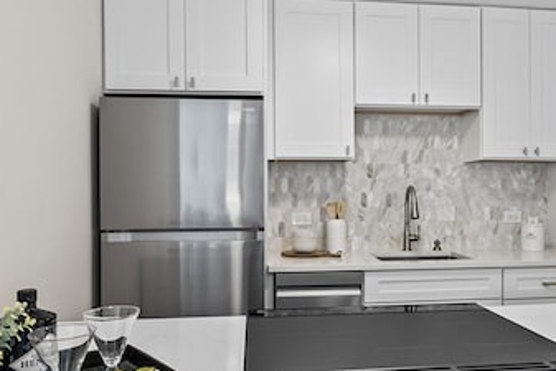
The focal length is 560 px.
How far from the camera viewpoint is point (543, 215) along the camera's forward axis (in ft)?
11.8

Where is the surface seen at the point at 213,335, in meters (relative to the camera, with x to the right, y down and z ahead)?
(-0.16, 0.39, 1.47)

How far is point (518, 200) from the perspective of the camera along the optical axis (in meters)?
3.60

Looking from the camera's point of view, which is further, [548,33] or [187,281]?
[548,33]

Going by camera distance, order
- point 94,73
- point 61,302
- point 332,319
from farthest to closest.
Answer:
point 94,73 > point 61,302 > point 332,319

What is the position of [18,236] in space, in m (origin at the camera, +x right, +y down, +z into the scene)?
(-0.80, 0.16, 1.86)

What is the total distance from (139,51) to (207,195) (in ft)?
2.67

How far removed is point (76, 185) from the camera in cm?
247

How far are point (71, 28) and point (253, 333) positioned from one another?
158 cm

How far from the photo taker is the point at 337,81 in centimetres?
318

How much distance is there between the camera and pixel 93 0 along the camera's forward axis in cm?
274

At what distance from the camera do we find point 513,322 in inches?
58.0

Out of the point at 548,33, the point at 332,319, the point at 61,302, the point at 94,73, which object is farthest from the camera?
the point at 548,33

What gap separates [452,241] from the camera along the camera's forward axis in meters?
3.56

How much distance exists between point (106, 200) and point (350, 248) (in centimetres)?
154

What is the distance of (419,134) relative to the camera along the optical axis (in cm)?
358

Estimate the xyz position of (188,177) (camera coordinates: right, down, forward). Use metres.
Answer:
(-0.40, -0.04, 2.67)

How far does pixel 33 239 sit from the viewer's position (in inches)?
78.3

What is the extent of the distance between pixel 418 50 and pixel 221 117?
1.29 m

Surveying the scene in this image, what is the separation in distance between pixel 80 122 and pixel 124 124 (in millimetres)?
199

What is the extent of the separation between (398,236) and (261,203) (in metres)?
1.21

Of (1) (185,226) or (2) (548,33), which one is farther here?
(2) (548,33)
